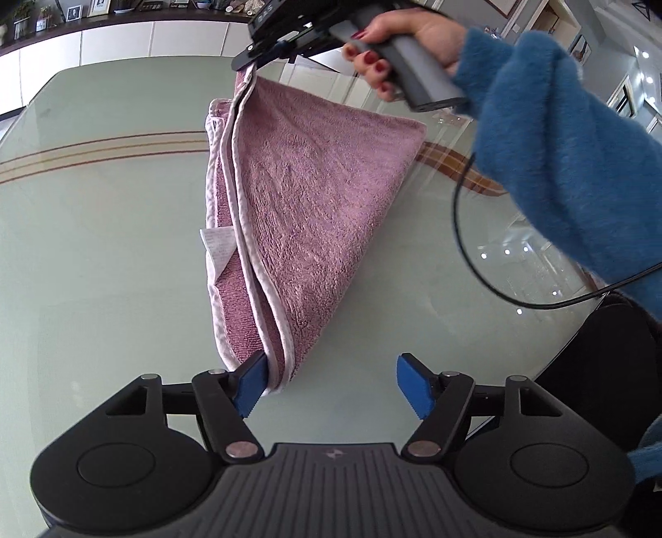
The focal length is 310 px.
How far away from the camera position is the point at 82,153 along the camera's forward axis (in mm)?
212

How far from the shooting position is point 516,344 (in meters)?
0.28

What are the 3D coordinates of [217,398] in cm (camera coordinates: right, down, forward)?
(-3.4, 3.2, 8.2)

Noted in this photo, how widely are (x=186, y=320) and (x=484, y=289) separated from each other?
11.02 inches

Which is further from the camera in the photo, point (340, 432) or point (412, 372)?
point (340, 432)

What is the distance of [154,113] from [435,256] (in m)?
0.36

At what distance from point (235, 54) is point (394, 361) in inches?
66.19

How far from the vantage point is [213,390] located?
0.283 ft

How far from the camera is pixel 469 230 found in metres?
0.36

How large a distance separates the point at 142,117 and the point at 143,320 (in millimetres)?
266

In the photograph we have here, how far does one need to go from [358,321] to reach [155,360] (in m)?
0.14

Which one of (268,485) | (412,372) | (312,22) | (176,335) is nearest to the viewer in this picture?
(268,485)

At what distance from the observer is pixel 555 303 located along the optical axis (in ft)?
1.19

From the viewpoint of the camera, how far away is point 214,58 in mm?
439

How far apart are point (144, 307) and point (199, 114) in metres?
0.27

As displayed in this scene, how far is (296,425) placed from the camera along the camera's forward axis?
165mm

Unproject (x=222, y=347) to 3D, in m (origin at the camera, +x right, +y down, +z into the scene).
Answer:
(-0.062, 0.032, 0.162)

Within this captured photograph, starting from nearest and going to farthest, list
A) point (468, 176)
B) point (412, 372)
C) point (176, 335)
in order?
point (412, 372) < point (176, 335) < point (468, 176)

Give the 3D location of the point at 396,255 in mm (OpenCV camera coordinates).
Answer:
(56, -30, 279)

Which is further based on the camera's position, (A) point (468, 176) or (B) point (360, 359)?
(A) point (468, 176)

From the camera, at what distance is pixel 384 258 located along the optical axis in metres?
0.27

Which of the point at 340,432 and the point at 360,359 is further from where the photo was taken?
the point at 360,359

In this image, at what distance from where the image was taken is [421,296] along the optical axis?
0.856 feet
